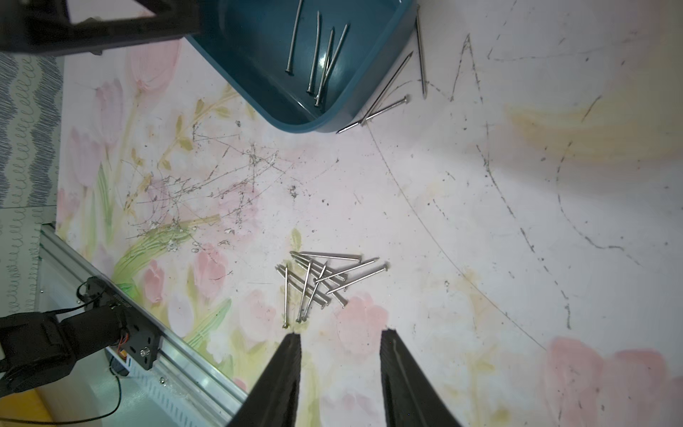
Question: How far is it, along the gripper's heading, from the fingertips to the nail at (385, 267) in millimetres?
Answer: 127 mm

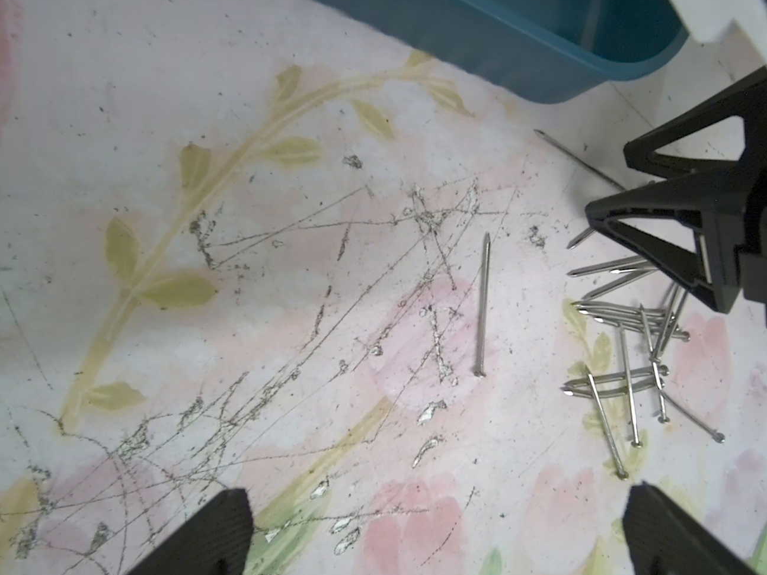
Question: How far is it, along the gripper's heading, from the fingertips to the nail at (620, 470) in millimetres?
Answer: 113 mm

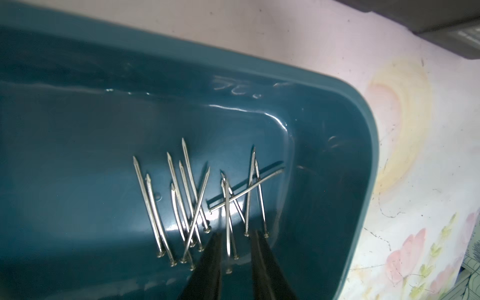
Question: How far is it, along the gripper's heading, from the fingertips to the nail at (207, 228) in millimetres?
Answer: 31 mm

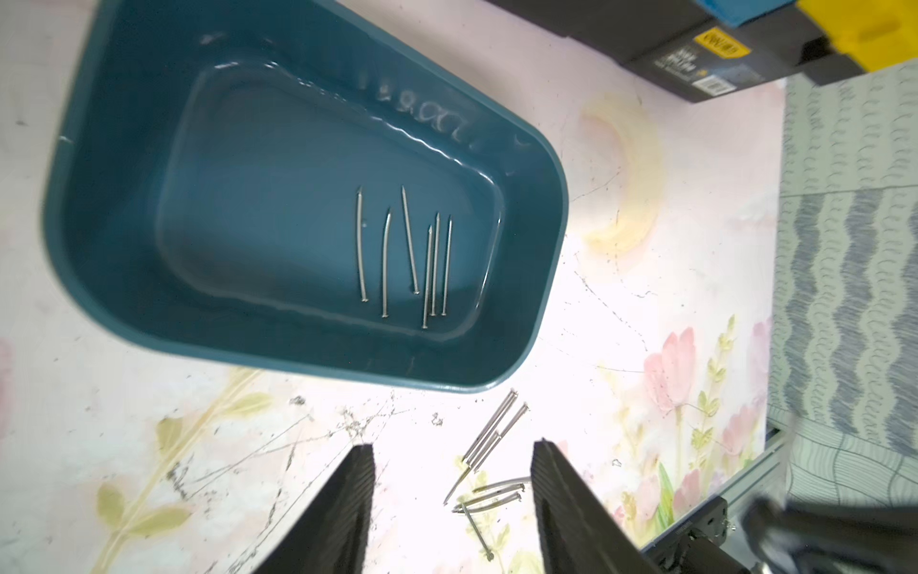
Question: How far is it, along the gripper's heading, from the fingertips to the nail at (403, 186) in millimetres?
Answer: 178 mm

